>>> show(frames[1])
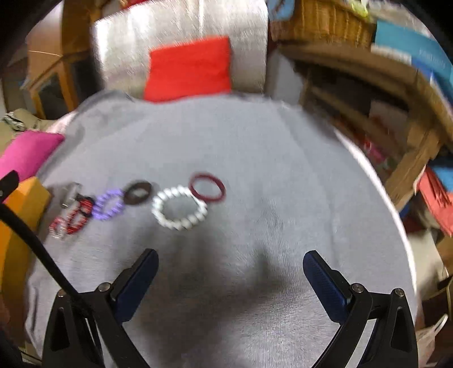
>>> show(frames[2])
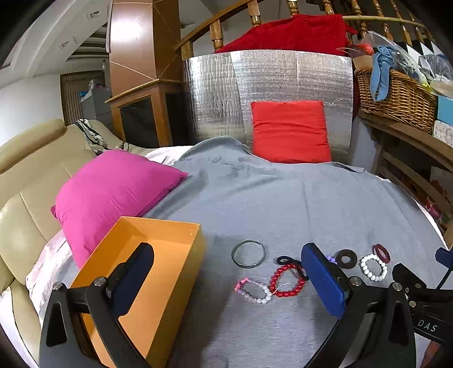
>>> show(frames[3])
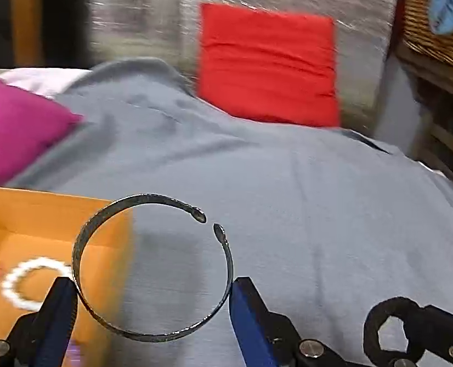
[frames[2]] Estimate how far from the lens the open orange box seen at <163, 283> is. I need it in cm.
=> 25.4
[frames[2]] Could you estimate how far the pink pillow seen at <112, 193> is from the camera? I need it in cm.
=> 36.5
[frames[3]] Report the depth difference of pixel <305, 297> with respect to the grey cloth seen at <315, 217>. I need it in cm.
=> -12.4
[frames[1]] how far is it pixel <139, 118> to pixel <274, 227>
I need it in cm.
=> 49.0
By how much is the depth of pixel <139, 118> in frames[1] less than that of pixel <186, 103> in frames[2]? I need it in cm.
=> 52.5
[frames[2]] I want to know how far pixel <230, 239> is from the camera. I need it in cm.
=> 34.7
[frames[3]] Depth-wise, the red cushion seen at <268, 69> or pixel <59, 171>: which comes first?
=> pixel <59, 171>
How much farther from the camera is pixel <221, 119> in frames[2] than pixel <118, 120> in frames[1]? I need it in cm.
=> 54.3
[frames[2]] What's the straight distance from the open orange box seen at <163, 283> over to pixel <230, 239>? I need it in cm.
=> 16.1
